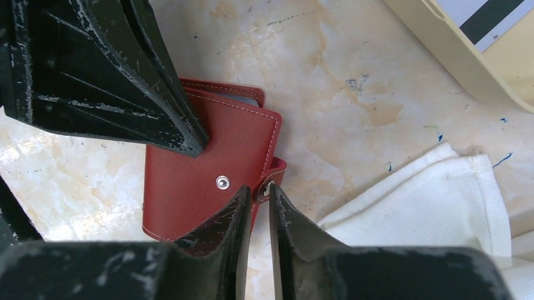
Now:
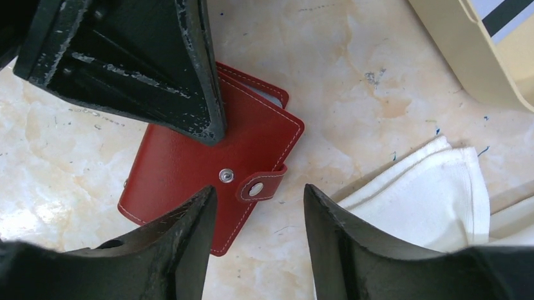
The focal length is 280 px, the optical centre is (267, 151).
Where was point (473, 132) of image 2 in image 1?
[487, 137]
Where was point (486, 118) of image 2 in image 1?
[503, 120]
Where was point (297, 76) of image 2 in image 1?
[273, 89]
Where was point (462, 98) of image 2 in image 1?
[468, 98]
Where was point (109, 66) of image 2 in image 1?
[74, 102]
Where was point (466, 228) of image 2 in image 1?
[484, 249]
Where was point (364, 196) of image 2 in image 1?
[355, 210]
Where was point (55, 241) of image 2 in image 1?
hidden
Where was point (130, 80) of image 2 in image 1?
[98, 110]
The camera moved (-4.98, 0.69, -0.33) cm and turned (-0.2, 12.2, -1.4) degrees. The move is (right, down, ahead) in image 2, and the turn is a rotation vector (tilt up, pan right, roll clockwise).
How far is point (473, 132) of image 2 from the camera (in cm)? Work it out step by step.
Match in image 1: (487, 137)
Lens distortion: small
Corrected for the turn = (487, 137) rotated by (0.2, -12.2, 1.4) degrees = (404, 142)
Parallax in x = 404 − 473 = -69 px
Pixels from centre = 404 − 267 = 137 px
Depth = (focal length × move right − pixels from centre × move ahead) / parallax = (280 × (-4.98) − 137 × (-0.33)) / (-69) = (-1394.4 − (-45.21)) / (-69) = -1349.19 / (-69) = 19.6 cm
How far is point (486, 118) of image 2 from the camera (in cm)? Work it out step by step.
Match in image 1: (503, 120)
Lens distortion: small
Corrected for the turn = (503, 120) rotated by (0.2, -12.2, 1.4) degrees = (416, 128)
Parallax in x = 416 − 486 = -70 px
Pixels from centre = 416 − 267 = 149 px
Depth = (focal length × move right − pixels from centre × move ahead) / parallax = (280 × (-4.98) − 149 × (-0.33)) / (-70) = (-1394.4 − (-49.17)) / (-70) = -1345.23 / (-70) = 19.2 cm
